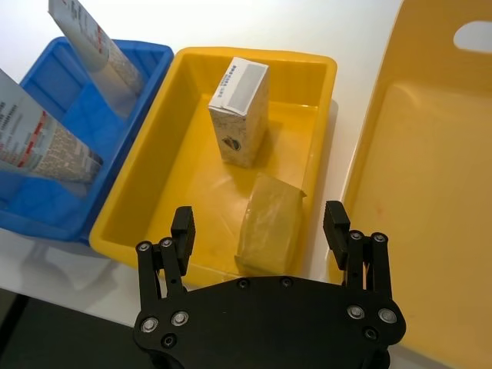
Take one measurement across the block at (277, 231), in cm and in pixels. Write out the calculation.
Actual size ~ 3.9 cm
Endpoints: (242, 220), (297, 237)
Size in the image = sqrt((297 - 242)**2 + (237 - 220)**2) = 58 px
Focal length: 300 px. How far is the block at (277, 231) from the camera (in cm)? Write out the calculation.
Depth = focal length * actual size / size in the image = 300 * 3.9 / 58 = 20.2 cm
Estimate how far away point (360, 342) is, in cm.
9.7
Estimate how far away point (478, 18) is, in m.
0.280
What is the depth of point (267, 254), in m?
0.198
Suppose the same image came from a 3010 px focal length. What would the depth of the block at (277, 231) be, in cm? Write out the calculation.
Depth = focal length * actual size / size in the image = 3010 * 3.9 / 58 = 202.4 cm
